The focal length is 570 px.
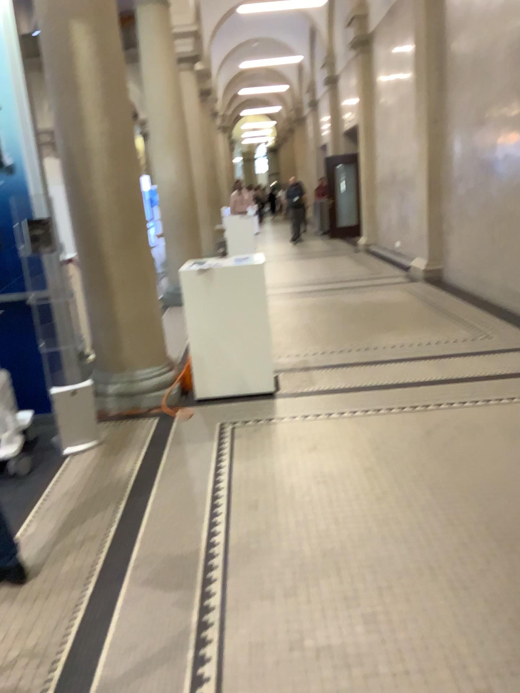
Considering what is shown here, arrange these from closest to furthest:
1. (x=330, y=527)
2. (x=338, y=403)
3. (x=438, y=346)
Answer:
1. (x=330, y=527)
2. (x=338, y=403)
3. (x=438, y=346)

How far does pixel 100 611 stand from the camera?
216 centimetres

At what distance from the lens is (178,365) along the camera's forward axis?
14.8ft

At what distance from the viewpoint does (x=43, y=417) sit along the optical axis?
13.2ft

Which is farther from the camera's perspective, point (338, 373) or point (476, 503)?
point (338, 373)

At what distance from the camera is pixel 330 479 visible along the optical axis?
298 centimetres

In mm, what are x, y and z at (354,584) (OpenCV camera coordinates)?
(358, 918, 2186)

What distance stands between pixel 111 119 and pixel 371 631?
3.39 meters

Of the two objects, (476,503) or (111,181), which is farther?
(111,181)

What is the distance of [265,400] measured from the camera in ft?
13.8

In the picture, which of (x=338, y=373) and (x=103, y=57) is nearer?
(x=103, y=57)

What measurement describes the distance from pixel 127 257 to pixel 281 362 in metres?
1.59

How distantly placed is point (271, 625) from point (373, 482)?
1.09 meters

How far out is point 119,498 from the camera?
298 centimetres

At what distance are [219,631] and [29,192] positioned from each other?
2.94 m

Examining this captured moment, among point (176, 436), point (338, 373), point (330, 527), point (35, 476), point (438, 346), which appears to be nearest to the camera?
point (330, 527)

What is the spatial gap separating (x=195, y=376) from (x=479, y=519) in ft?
7.55

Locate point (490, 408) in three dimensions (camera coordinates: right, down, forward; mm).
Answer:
(1486, 417, 3709)

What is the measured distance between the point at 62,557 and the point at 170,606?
0.64 meters

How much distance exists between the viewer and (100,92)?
3.75 m

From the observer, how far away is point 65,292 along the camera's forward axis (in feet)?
11.9

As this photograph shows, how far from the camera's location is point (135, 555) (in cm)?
249

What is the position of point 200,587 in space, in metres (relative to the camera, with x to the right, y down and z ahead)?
(-0.24, 0.95, 2.24)
